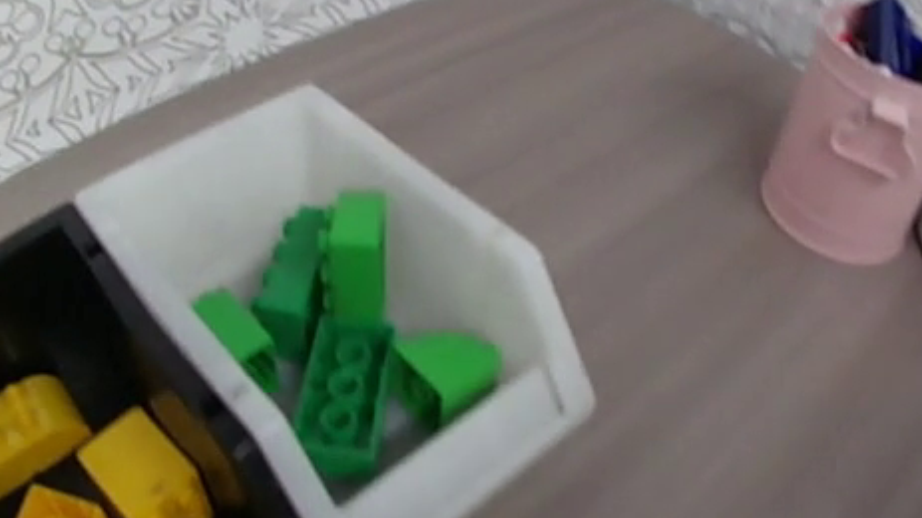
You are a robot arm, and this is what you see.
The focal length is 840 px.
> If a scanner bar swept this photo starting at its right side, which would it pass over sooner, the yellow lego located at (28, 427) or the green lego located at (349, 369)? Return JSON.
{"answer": "the green lego"}
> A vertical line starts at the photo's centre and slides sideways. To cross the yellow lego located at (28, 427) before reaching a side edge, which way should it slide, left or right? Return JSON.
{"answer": "left"}
